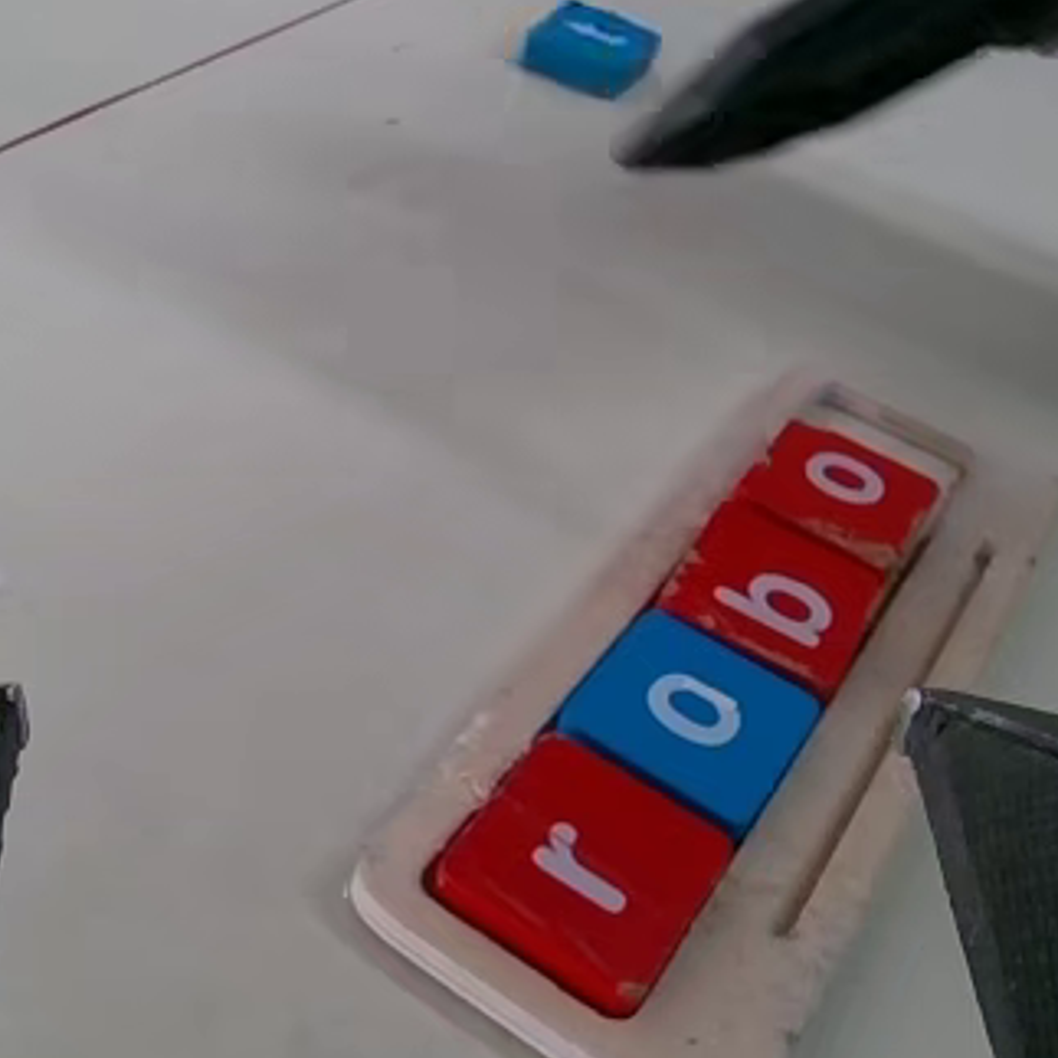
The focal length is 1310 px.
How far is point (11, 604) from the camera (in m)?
0.203
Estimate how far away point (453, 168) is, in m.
0.313
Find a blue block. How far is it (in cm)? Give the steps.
Position in the image: (594, 47)
Edges: (527, 26), (647, 71)
Span in the image = √((647 − 527)² + (71 − 26)²) = 128 px
Actual span ≈ 3.5 cm
Depth = focal length × actual span ÷ span in the image = 1310 × 3.5 ÷ 128 = 35.8 cm
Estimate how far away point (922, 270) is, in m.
0.314
